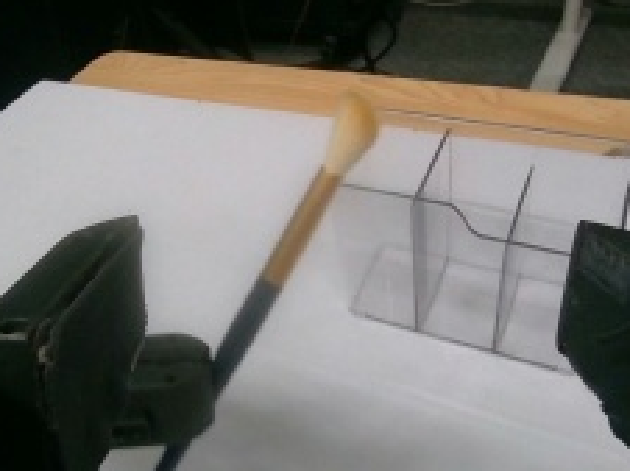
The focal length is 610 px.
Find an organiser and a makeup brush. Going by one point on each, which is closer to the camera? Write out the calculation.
Organiser: pixel (425, 210), depth ≈ 26.3 cm
Makeup brush: pixel (355, 124), depth ≈ 14.6 cm
Comparison: 14.6 < 26.3
Answer: makeup brush
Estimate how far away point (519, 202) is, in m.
0.276
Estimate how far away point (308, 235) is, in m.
0.159
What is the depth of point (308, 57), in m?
1.748
